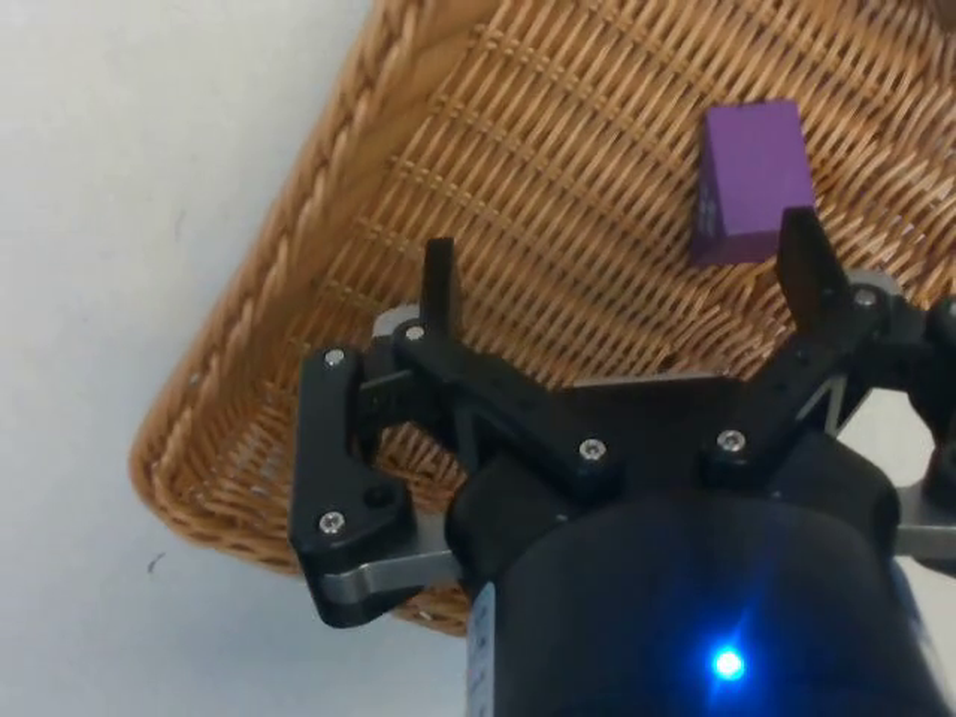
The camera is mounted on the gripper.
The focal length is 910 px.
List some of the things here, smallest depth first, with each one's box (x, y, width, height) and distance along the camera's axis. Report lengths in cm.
- purple block: [692, 100, 124, 166], 29.0 cm
- brown wicker basket: [131, 0, 825, 572], 30.6 cm

